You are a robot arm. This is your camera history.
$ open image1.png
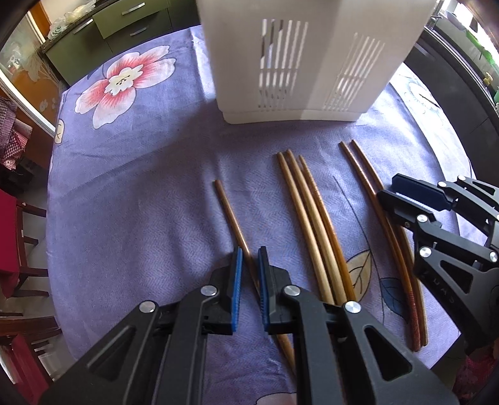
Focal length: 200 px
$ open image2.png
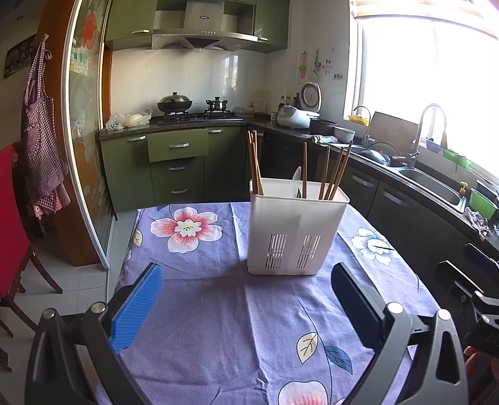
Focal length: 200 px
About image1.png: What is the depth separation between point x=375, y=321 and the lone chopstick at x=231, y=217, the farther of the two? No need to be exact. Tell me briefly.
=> Around 80 mm, I think.
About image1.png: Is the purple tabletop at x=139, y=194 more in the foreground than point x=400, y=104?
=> yes
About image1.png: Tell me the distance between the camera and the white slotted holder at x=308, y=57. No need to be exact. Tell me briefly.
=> Maybe 89 mm.
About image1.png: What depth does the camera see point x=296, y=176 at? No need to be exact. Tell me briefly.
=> Close to 142 mm.
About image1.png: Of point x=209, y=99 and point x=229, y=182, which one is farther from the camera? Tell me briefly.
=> Point x=209, y=99, I'd say.
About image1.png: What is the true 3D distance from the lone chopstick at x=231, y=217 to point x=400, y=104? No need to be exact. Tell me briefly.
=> Just about 254 mm.
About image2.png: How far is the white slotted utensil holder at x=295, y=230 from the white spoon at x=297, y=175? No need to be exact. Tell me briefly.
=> roughly 83 mm
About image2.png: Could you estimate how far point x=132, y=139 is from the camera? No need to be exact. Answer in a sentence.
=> The camera is 1326 mm from point x=132, y=139.
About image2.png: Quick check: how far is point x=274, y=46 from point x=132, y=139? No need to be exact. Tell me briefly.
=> approx 1632 mm
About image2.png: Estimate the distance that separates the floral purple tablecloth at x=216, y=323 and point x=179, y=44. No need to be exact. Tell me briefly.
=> approx 2240 mm
